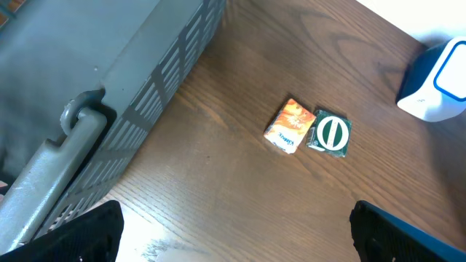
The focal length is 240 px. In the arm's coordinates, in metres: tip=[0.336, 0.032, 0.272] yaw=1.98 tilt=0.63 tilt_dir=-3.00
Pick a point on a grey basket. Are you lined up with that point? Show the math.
Grey basket: pixel (141, 68)
Where the gripper would land if lowered vertically: (199, 179)
Offset right in the image ≈ -0.054 m
Offset up in the image ≈ 0.091 m
Image right, in the arm's axes = (cos(yaw), sin(yaw)) = (cos(1.98), sin(1.98)) = (-0.398, 0.917)
Image up, in the arm's axes = (-sin(yaw), cos(yaw)) = (-0.917, -0.398)
Move = offset right × image right + offset up × image up = -0.054 × (-0.398, 0.917) + 0.091 × (-0.917, -0.398) = (-0.062, -0.086) m
Goal = tip + move = (0.336, 0.032) + (-0.062, -0.086) = (0.274, -0.054) m
Length of the move = √((-0.062)² + (-0.086)²) = 0.106 m
Lined up (within 0.02 m)? 0.106 ≥ 0.02, so no
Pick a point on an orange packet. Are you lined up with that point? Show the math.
Orange packet: pixel (287, 130)
Where the gripper would land if lowered vertically: (199, 179)
Offset right in the image ≈ 0.132 m
Offset up in the image ≈ 0.077 m
Image right, in the arm's axes = (cos(yaw), sin(yaw)) = (cos(1.98), sin(1.98)) = (-0.398, 0.917)
Image up, in the arm's axes = (-sin(yaw), cos(yaw)) = (-0.917, -0.398)
Move = offset right × image right + offset up × image up = 0.132 × (-0.398, 0.917) + 0.077 × (-0.917, -0.398) = (-0.123, 0.090) m
Goal = tip + move = (0.336, 0.032) + (-0.123, 0.090) = (0.213, 0.122) m
Length of the move = √((-0.123)² + 0.090²) = 0.152 m
Lined up (within 0.02 m)? 0.152 ≥ 0.02, so no
